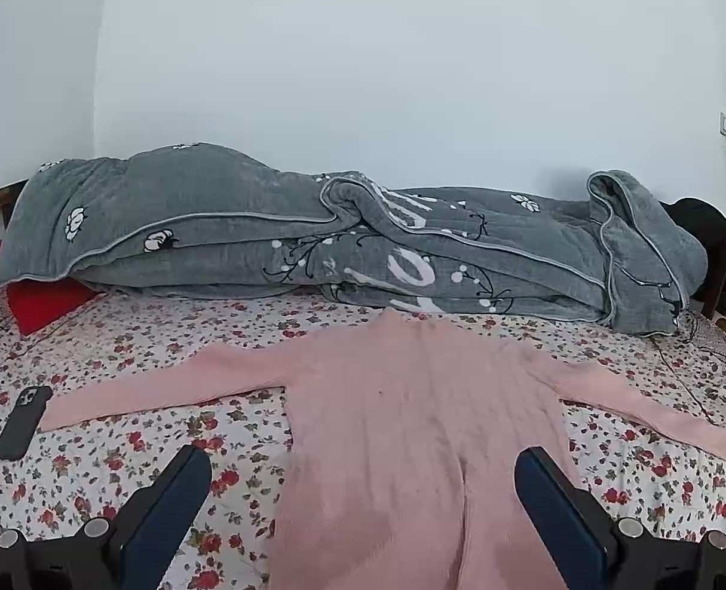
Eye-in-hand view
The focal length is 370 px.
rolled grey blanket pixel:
(x=345, y=247)
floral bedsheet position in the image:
(x=142, y=444)
